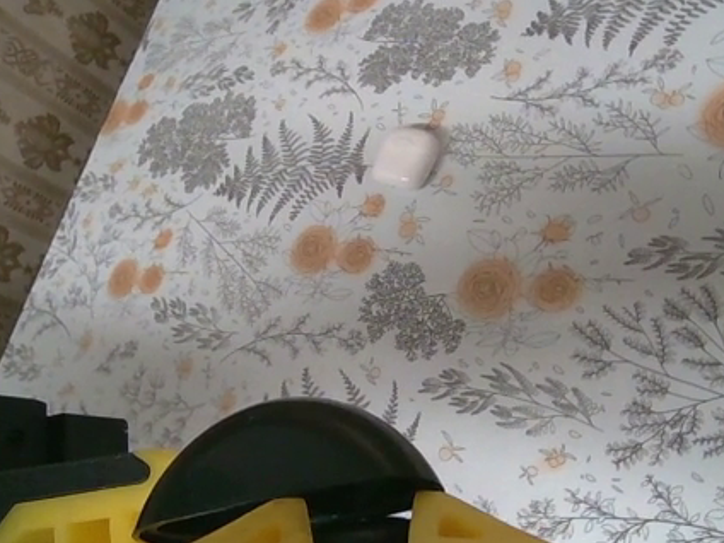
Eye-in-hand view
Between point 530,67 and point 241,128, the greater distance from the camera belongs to point 241,128.
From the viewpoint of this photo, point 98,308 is 61.8 centimetres away.
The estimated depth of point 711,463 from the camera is 32.2 centimetres.
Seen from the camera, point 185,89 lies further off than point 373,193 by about 18.3 centimetres.
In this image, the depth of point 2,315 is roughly 74.5 centimetres.
